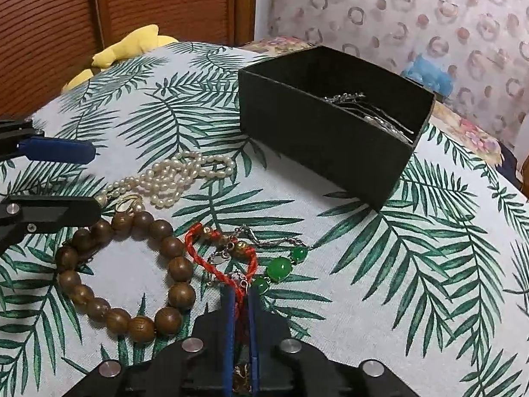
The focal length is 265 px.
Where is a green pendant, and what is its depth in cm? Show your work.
Pixel: (278, 269)
Edges: (268, 277), (288, 260)
Span in pixels = sqrt((288 - 268)^2 + (277 - 260)^2) = 26 px
True span: about 1.5 cm
Distance from the camera = focal length * true span / span in pixels = 265 * 1.5 / 26 = 15.3 cm
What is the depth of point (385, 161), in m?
0.133
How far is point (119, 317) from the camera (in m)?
0.112
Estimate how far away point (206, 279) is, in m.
0.137
